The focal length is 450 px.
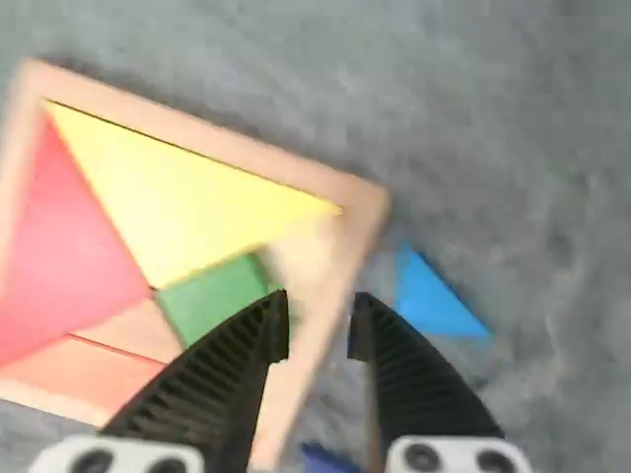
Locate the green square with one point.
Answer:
(213, 295)

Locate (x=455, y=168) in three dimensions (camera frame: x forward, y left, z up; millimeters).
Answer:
(156, -51, 22)

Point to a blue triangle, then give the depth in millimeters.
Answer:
(434, 295), 166 millimeters

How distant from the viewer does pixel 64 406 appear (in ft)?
0.574

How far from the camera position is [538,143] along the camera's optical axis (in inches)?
6.03

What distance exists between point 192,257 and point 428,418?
0.338ft

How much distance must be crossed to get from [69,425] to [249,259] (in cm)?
10.9

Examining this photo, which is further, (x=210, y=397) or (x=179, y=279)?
(x=179, y=279)

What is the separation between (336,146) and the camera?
154 mm

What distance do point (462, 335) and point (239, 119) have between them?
0.378ft

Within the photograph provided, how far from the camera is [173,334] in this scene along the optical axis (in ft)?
0.553

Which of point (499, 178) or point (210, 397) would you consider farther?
point (499, 178)

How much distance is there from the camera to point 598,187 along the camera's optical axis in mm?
157

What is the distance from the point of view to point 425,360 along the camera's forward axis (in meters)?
0.103

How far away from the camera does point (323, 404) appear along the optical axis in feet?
0.599

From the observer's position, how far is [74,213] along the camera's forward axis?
0.156 m

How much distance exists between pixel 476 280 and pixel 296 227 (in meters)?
0.070

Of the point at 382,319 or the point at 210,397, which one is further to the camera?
the point at 382,319

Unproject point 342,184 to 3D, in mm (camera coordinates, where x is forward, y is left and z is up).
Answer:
(151, -11, 16)
